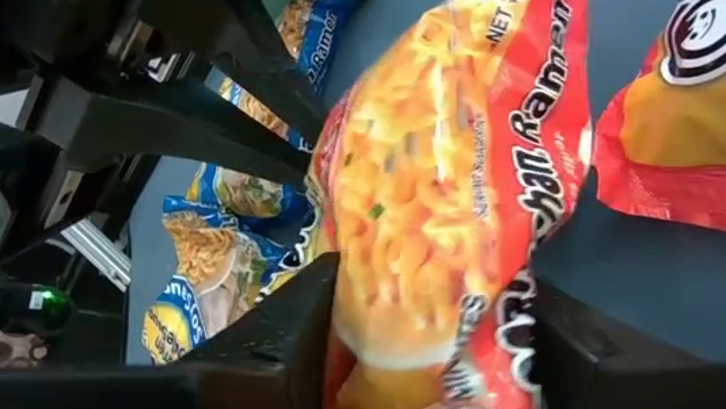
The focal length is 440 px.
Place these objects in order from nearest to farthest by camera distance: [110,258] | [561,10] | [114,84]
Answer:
1. [561,10]
2. [114,84]
3. [110,258]

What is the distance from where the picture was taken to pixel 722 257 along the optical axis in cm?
9.4

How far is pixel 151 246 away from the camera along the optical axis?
41.7cm

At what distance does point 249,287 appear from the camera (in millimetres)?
192

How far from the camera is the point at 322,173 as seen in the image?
114mm

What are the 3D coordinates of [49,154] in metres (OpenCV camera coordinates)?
(-0.109, -0.017, 0.156)

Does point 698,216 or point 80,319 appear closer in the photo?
point 698,216

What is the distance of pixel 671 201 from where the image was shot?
9.3cm

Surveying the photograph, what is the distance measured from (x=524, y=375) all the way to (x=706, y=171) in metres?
0.056

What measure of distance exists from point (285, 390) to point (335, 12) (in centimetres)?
22.2

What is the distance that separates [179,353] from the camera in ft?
0.741

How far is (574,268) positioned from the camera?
0.118m

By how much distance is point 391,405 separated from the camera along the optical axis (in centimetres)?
7.8

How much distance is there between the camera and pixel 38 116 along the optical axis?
0.441 ft

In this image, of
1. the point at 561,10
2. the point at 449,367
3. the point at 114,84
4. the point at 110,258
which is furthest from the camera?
the point at 110,258

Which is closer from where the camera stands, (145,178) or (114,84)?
(114,84)

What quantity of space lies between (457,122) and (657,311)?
0.216 feet

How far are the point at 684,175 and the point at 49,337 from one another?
69.9 cm

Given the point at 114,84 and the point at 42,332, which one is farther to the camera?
the point at 42,332

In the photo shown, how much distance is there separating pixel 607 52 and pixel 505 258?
0.089m

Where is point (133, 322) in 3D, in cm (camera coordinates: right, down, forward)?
(-19.9, 10.3, 39.2)

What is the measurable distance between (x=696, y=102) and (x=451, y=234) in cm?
5.4

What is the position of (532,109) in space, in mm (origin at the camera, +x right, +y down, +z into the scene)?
(35, -19, 89)
